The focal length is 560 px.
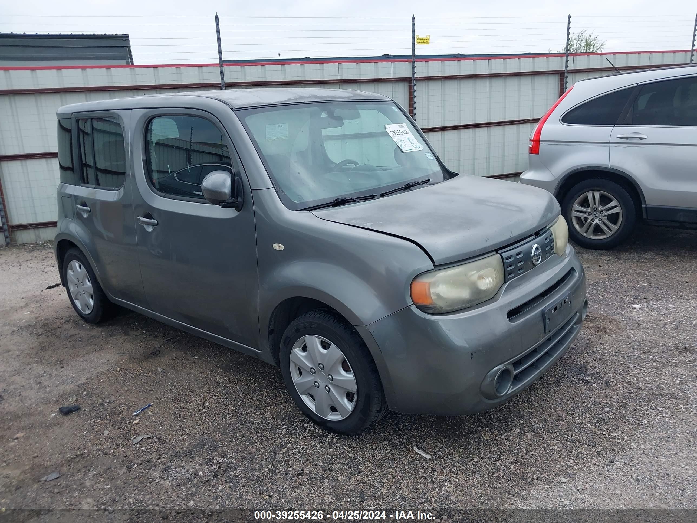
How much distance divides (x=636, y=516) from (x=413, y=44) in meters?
7.99

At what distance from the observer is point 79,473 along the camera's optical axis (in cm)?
293

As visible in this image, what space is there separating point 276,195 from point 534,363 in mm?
1626

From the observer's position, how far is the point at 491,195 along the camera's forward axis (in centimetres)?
331

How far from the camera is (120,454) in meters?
3.06

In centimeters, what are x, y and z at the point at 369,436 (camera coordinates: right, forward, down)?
(11, 307, 95)

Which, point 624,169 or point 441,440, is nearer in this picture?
point 441,440

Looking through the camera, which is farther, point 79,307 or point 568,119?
point 568,119

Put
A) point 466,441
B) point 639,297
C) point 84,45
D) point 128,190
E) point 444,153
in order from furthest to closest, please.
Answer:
point 84,45
point 444,153
point 639,297
point 128,190
point 466,441

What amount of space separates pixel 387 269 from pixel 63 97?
702cm

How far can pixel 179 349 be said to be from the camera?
14.4 feet

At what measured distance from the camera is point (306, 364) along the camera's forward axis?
303cm

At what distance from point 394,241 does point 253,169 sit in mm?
983

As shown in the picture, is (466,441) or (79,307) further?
(79,307)

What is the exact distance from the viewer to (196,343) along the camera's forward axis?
445 centimetres

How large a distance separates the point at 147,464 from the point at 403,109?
2.90 m

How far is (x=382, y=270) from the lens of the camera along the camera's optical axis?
260cm

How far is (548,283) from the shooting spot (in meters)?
2.96

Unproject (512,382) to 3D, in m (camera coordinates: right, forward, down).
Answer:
(0.80, 2.74, 0.59)

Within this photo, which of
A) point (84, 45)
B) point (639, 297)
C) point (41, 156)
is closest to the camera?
point (639, 297)

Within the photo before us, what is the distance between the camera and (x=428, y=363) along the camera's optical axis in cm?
255

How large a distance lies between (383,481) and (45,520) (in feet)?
5.17

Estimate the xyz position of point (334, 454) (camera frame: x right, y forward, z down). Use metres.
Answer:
(-0.07, 2.94, 1.01)
